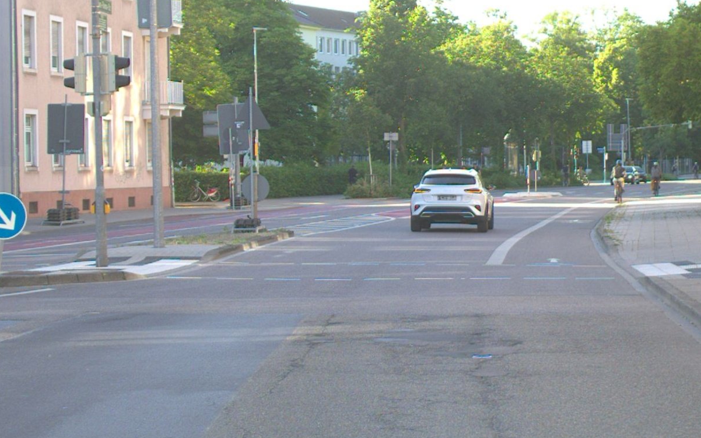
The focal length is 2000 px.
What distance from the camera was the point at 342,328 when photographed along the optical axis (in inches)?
746

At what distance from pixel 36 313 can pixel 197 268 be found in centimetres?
850

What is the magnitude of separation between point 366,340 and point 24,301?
600cm

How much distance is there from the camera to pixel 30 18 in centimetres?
6679

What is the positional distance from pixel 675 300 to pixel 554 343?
5404 mm

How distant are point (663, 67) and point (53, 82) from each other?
84.4 feet

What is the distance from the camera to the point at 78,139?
212 feet

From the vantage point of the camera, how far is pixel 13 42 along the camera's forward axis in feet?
217

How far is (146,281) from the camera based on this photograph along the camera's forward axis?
25.8 m

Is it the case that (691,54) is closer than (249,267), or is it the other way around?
(249,267)

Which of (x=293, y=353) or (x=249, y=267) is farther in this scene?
(x=249, y=267)

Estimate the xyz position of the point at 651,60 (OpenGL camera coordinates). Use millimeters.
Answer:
(7877, 4106, -52064)

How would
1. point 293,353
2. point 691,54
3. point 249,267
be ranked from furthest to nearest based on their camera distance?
point 691,54, point 249,267, point 293,353

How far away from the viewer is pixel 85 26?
73.2 m

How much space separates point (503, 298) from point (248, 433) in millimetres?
11209

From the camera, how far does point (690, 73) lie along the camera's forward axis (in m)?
52.4

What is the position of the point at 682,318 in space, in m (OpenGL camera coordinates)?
(3.28, -0.98, -19.71)

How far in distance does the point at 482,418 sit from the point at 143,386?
2.85 m

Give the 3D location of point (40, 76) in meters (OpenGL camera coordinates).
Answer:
(-10.60, 4.86, -68.54)

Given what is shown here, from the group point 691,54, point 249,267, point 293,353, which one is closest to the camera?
point 293,353

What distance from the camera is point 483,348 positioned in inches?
667

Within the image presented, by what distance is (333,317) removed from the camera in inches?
792
